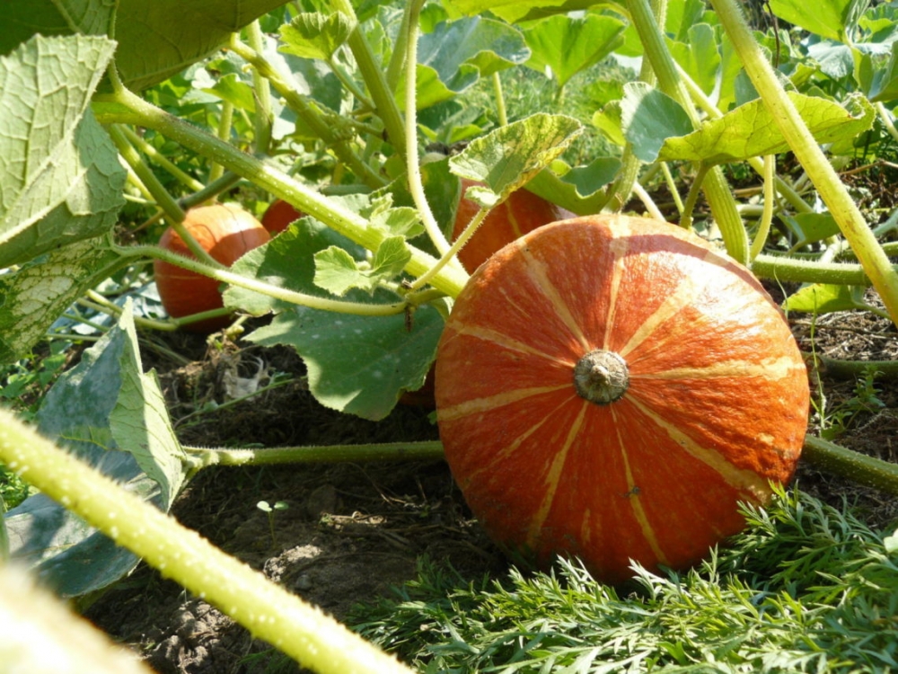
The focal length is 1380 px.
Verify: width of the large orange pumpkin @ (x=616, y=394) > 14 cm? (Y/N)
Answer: Y
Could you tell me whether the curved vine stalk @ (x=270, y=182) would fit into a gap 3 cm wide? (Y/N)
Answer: Y
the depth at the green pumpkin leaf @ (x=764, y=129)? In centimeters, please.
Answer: 83.4 cm
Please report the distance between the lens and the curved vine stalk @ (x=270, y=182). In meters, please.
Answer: 0.880 m
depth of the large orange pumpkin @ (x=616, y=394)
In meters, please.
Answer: 0.803 m
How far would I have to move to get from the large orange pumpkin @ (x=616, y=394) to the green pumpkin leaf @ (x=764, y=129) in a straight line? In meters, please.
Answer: 0.186 m
